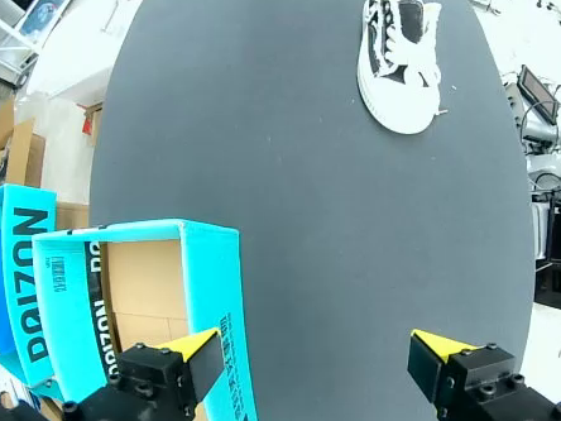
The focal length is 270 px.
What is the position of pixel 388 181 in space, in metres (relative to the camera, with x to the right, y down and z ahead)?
(0.130, -0.038, 0.307)

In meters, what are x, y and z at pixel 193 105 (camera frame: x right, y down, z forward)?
(-0.125, -0.150, 0.347)

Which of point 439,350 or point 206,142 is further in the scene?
point 206,142

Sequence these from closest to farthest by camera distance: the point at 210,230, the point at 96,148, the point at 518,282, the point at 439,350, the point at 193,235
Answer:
the point at 439,350 < the point at 193,235 < the point at 210,230 < the point at 518,282 < the point at 96,148

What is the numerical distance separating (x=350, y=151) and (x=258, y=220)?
14.0 cm

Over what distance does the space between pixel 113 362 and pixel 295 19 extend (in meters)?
0.575

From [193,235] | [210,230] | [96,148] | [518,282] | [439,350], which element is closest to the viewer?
[439,350]

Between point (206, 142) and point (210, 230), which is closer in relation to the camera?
point (210, 230)

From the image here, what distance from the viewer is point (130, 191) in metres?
0.346

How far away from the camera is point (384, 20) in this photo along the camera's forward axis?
25.6 centimetres

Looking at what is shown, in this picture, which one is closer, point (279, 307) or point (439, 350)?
point (439, 350)

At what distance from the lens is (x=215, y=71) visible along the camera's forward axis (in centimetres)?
34.9

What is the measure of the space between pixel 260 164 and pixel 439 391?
0.297m

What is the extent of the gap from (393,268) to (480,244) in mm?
136

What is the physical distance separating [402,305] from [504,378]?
0.261 m

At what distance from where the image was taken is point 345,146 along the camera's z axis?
0.317m

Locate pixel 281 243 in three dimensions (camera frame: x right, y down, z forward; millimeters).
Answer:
(1, 38, 314)

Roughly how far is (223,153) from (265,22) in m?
0.233

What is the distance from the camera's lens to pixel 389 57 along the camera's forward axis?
0.843 ft

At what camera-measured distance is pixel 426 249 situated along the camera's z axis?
29.3 cm

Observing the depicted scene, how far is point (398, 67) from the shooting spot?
25.4 cm

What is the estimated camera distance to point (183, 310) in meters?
0.316

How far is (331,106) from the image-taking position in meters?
0.324
